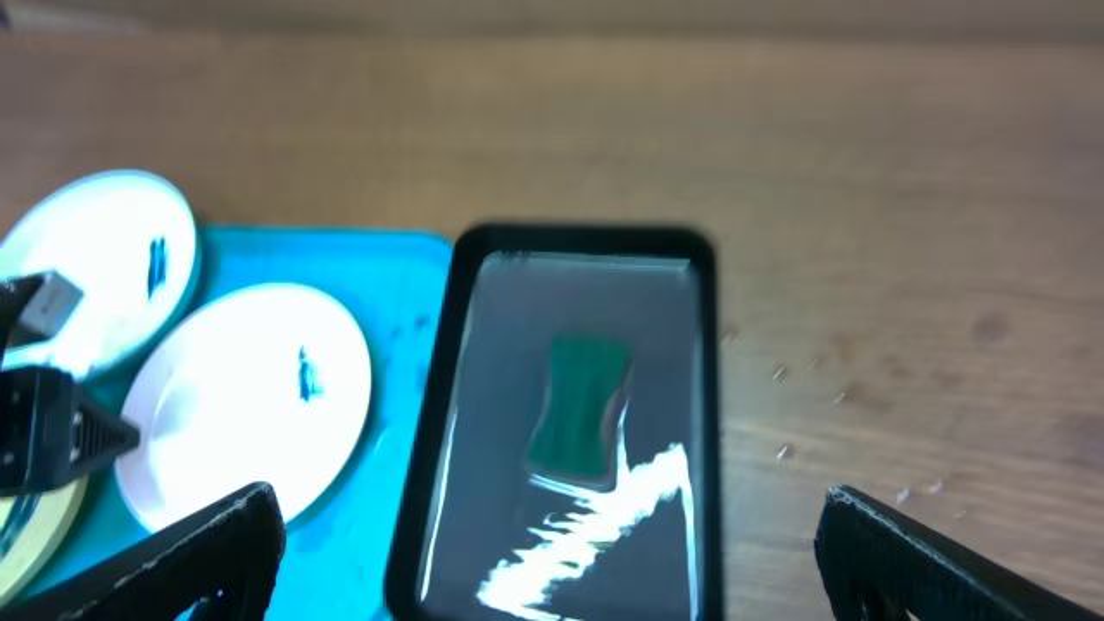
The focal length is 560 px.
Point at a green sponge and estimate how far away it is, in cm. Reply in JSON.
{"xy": [573, 445], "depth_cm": 36.1}
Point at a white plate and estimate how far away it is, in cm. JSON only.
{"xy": [87, 235], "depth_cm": 48.6}
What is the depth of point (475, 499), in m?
0.361
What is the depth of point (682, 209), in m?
0.450
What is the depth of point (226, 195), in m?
0.518
